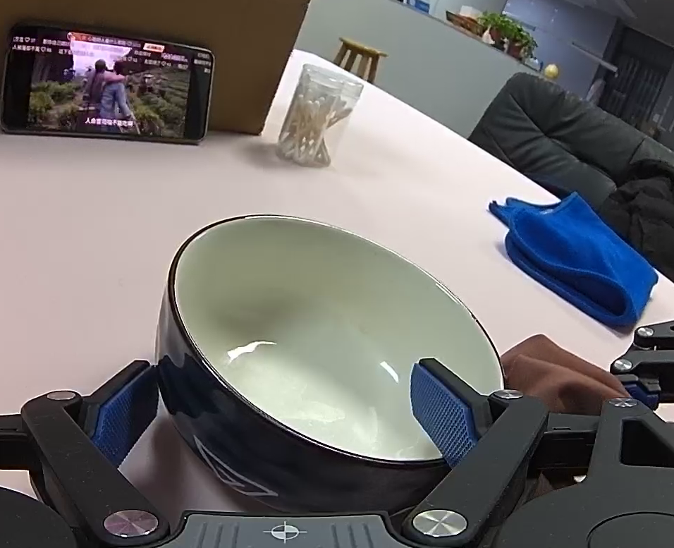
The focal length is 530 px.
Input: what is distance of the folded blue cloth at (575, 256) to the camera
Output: 17.6 inches from the camera.
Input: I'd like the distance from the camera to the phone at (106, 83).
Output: 12.7 inches from the camera.
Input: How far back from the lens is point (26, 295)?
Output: That's 7.4 inches.
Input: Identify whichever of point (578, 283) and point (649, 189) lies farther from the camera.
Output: Probably point (649, 189).
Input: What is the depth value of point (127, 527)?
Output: Point (127, 527) sits about 2.4 inches away.
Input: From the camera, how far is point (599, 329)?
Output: Maybe 15.1 inches.
